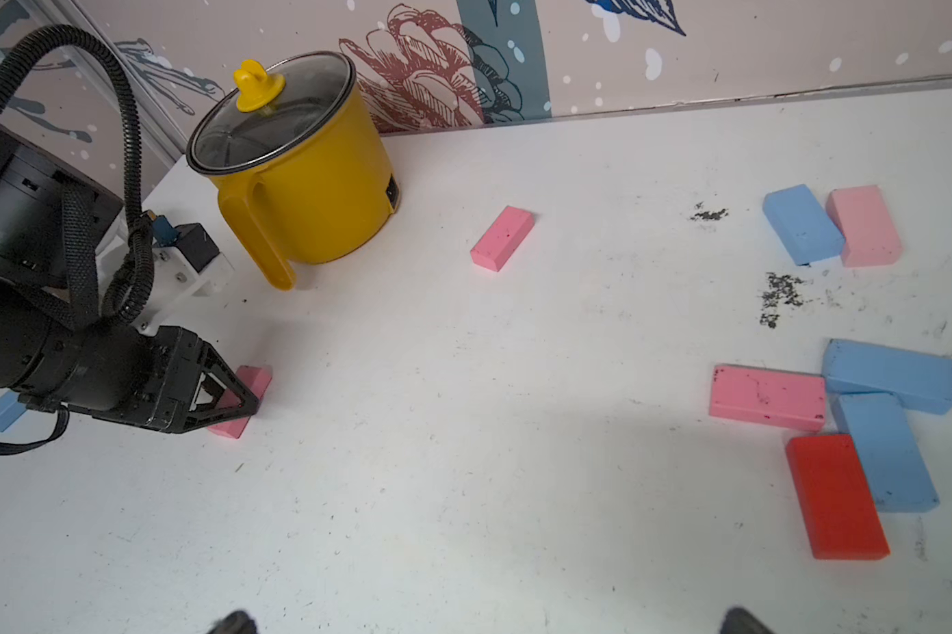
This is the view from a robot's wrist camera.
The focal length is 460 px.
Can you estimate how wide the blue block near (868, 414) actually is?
3.1 centimetres.

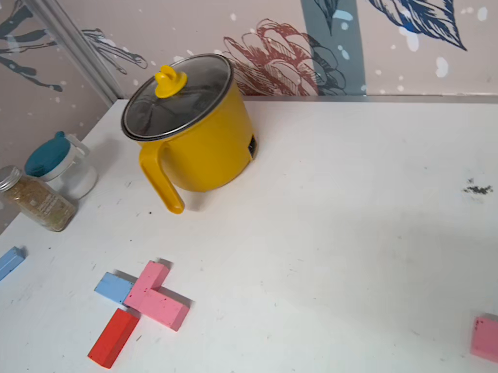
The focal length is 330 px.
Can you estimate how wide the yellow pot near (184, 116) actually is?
15.3 centimetres.

